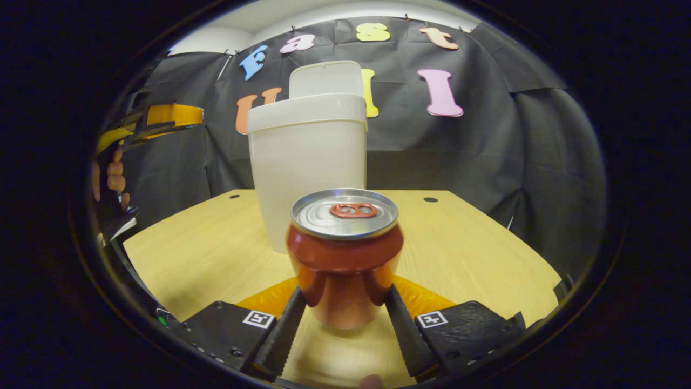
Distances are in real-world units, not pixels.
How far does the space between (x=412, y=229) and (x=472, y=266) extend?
0.183 m

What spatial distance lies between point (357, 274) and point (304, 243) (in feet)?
0.099

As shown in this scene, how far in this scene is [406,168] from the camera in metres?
0.689

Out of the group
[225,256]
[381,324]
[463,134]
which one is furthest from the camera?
[463,134]

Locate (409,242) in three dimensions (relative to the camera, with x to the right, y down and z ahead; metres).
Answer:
(0.128, 0.098, 0.334)

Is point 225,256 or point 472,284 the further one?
point 225,256

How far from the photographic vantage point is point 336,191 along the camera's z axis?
0.110m

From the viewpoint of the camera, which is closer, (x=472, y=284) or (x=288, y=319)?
(x=288, y=319)

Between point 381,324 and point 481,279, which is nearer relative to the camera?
point 381,324

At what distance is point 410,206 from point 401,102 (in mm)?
490

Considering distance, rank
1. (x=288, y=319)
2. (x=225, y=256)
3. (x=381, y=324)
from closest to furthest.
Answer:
1. (x=288, y=319)
2. (x=381, y=324)
3. (x=225, y=256)

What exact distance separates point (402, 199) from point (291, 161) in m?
0.466

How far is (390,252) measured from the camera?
0.080 metres

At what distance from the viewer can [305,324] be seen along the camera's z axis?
15.4cm

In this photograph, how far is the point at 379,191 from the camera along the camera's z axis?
2.366ft

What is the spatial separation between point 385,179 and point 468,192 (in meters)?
0.405

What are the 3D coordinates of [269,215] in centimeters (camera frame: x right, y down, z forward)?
(-13.8, 2.8, 28.1)

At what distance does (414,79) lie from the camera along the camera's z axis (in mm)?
530

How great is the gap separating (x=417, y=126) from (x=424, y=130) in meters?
0.032

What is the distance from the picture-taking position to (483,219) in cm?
39.6

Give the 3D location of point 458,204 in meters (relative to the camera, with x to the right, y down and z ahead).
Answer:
(0.399, 0.012, 0.530)

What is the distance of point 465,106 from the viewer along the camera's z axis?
49.9cm

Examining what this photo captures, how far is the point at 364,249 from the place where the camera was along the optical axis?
76 millimetres
